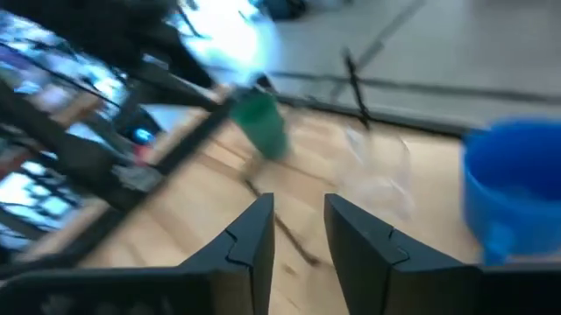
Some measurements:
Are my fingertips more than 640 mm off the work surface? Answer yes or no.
No.

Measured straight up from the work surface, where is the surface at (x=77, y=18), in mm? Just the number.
332

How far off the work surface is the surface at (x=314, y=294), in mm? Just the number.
0

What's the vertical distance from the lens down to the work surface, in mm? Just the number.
345

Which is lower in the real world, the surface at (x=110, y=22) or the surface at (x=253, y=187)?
surface at (x=253, y=187)

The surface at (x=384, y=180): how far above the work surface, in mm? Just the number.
51

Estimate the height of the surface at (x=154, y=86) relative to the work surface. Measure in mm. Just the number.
260

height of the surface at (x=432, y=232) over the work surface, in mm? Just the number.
47

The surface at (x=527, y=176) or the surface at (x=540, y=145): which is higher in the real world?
surface at (x=540, y=145)

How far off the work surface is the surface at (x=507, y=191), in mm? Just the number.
74

